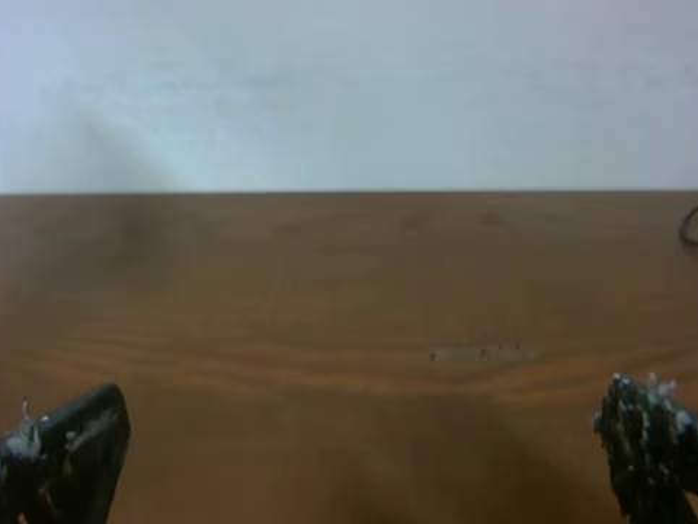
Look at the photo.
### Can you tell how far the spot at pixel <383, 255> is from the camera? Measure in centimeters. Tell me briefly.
The z-distance from the camera to the spot at pixel <383, 255> is 48.3cm.

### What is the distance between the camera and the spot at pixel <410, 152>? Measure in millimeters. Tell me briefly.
Seen from the camera, the spot at pixel <410, 152> lies at a depth of 593mm.

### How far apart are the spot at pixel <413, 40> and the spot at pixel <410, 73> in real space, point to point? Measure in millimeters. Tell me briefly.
The distance from the spot at pixel <413, 40> to the spot at pixel <410, 73> is 36mm.

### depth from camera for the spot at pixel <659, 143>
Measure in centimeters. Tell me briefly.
Relative to the camera, the spot at pixel <659, 143> sits at a depth of 55.9cm.

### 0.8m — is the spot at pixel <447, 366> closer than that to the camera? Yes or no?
Yes.

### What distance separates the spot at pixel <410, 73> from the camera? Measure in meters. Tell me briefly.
The depth of the spot at pixel <410, 73> is 0.546m.

